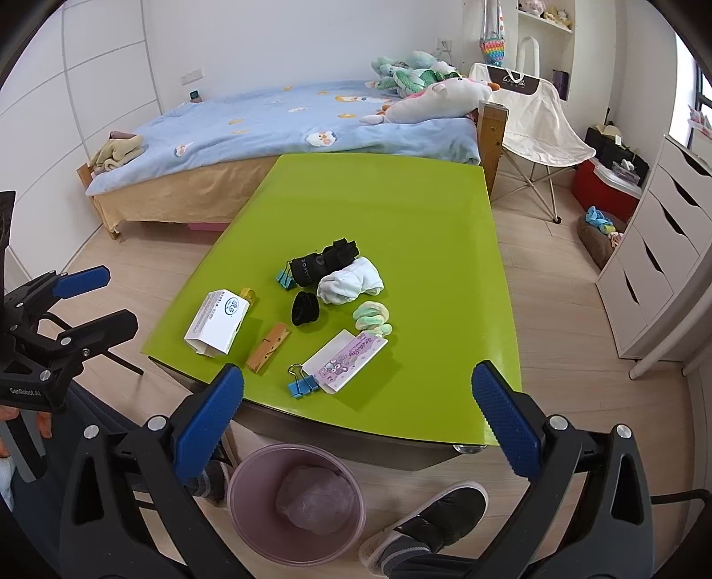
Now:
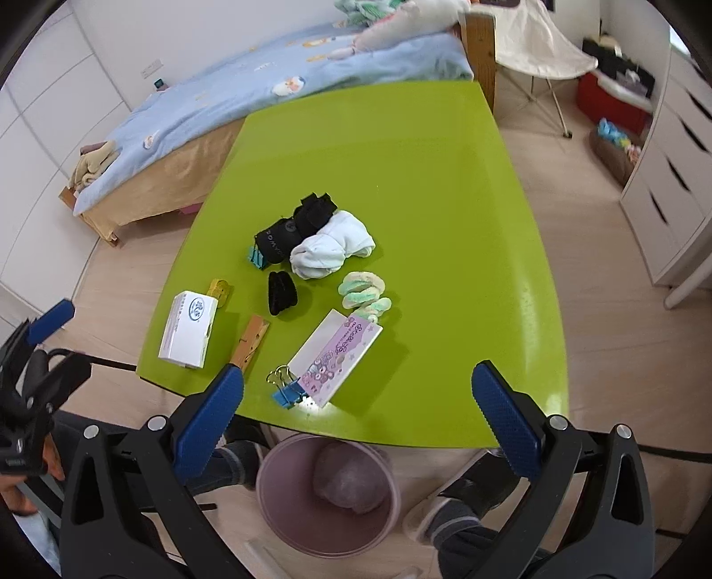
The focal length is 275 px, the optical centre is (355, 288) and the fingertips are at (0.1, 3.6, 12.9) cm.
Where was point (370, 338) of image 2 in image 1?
[378, 347]
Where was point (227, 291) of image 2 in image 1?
[253, 300]
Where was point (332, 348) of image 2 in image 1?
[346, 352]
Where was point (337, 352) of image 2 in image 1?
[350, 355]
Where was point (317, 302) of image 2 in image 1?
[332, 322]
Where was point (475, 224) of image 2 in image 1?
[461, 283]
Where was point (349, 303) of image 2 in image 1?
[362, 323]
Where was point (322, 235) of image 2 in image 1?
[348, 271]
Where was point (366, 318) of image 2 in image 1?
[375, 335]
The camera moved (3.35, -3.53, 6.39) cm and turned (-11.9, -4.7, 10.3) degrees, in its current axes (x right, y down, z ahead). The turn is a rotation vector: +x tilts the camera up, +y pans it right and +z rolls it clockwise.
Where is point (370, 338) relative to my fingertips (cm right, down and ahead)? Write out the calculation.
Match in image 1: (378, 347)
Lens distortion: small
Corrected for the turn = (378, 347) rotated by (11.9, 4.7, -10.3) degrees = (405, 283)
Disparity in y = 283 - 338 = -55 px
Pixels from centre = 283 - 288 = -5 px
Depth = (focal length · move down - pixels from centre · move ahead) / disparity = (275 · (-3.53) - (-5) · 6.39) / (-55) = (-970.75 - (-31.95)) / (-55) = -938.8 / (-55) = 17.1 cm
Right of the camera = (x - centre x) · depth / focal length = (370 - 355) · 17.1 / 275 = 0.9 cm
Down from the camera = (y - centre y) · depth / focal length = (338 - 288) · 17.1 / 275 = 3.1 cm
Offset = (right, down, depth) - fingertips = (0.9, 3.1, 17.1) - (0.1, 3.6, 12.9) = (0.8, -0.5, 4.2) cm
Between the fingers? no
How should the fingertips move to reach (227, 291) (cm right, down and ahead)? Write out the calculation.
Match in image 1: (253, 300)
Lens distortion: too large to triangulate
Depth by eye ≈ 26.1 cm
Right of the camera ≈ -13.3 cm
Down from the camera ≈ 0.2 cm
Offset = (right, down, depth) - fingertips = (-13.3, 0.2, 26.1) - (0.1, 3.6, 12.9) = (-13.4, -3.4, 13.2) cm
Between the fingers? no
